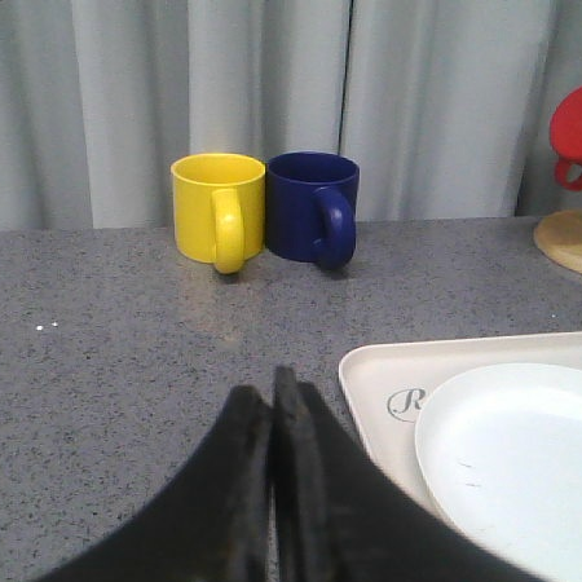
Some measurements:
(1) When pixel columns are numbered from the right, which object has the smaller column index, the yellow mug at (219, 186) or the blue mug at (311, 186)?
Solution: The blue mug
(2) If x were measured leftward from the right edge, which of the white plate at (549, 462) and the image centre would have the higher x, the centre or the object?
Solution: The centre
(3) With x increasing rightward, is the step dx from the image centre to the white plate at (549, 462) positive?
Solution: Yes
(4) If the yellow mug at (219, 186) slid into the blue mug at (311, 186), which way would the blue mug at (311, 186) get knocked from the camera's view, left or right?
Solution: Right
